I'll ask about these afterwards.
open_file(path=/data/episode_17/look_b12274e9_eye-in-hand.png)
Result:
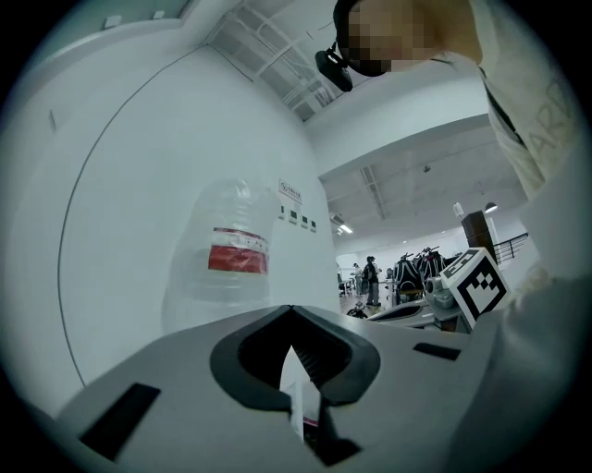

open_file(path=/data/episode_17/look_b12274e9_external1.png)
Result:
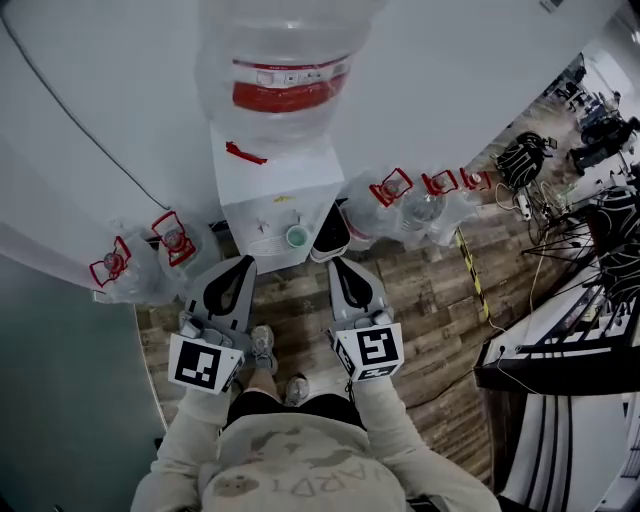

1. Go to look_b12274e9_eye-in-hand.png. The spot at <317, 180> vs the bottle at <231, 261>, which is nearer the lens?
Closer: the bottle at <231, 261>
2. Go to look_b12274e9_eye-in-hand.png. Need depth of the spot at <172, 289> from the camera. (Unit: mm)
306 mm, roughly.
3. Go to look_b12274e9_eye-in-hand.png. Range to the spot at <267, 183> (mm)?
The depth is 848 mm.
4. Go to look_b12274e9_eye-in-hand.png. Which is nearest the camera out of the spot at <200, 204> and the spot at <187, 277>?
Pretty sure it's the spot at <187, 277>.
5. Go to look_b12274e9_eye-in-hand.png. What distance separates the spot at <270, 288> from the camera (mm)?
Depth: 688 mm.
